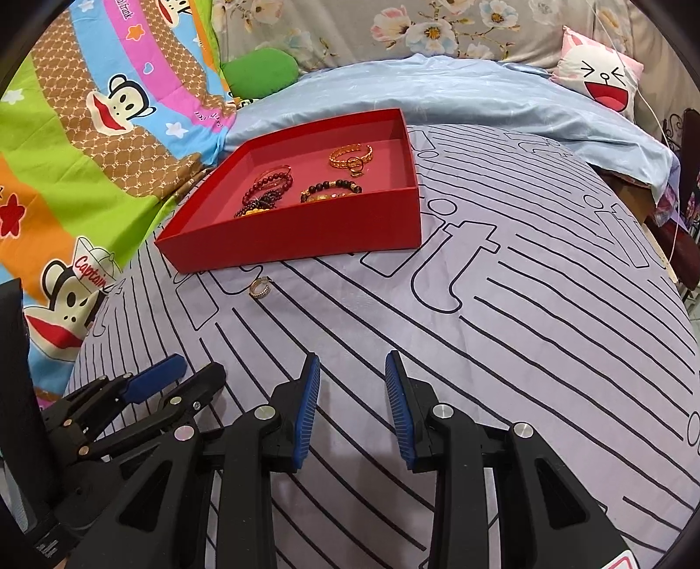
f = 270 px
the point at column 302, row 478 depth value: 4.5 in
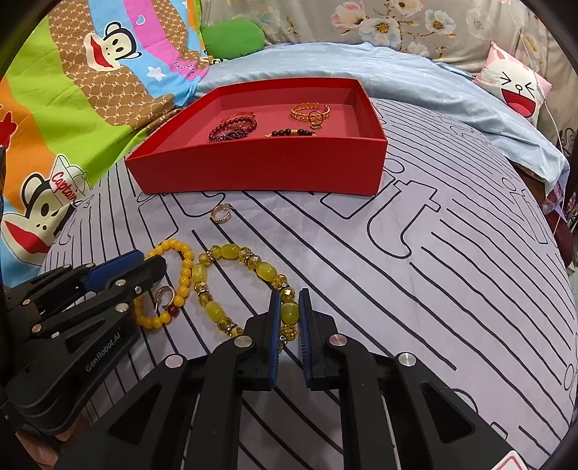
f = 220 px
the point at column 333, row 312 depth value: 4.8 in
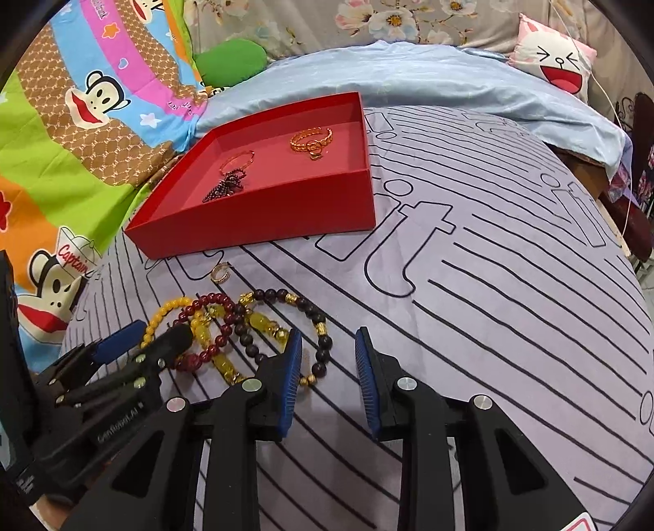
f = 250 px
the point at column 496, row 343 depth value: 4.5 in
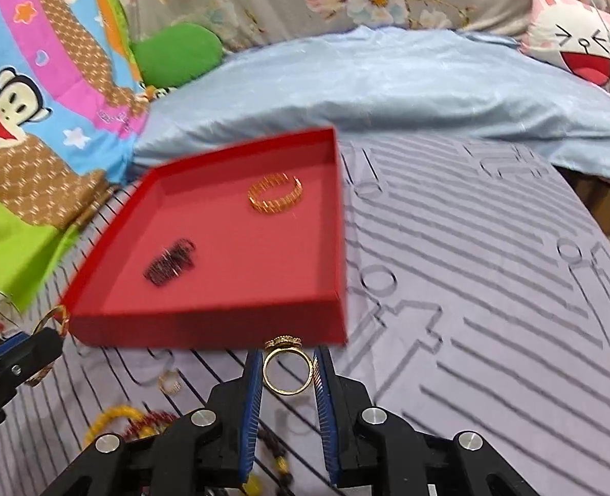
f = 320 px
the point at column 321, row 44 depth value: 35.5 in
